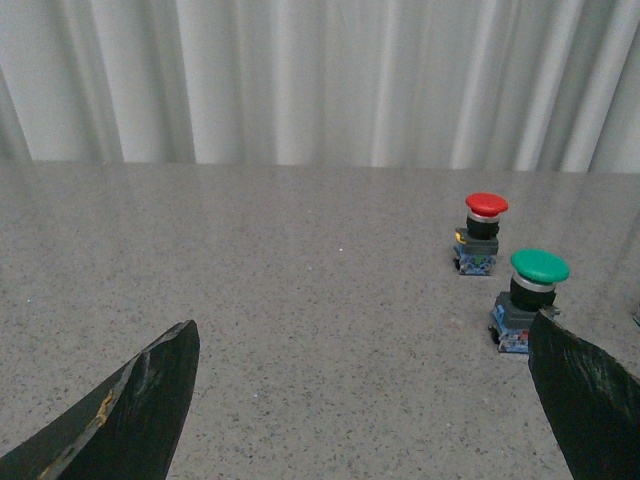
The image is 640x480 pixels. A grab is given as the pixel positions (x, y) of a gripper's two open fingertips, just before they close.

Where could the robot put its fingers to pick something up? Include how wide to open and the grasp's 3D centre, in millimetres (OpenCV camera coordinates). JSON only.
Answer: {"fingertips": [[487, 282], [574, 310]], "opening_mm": 60, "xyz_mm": [154, 37, 293]}

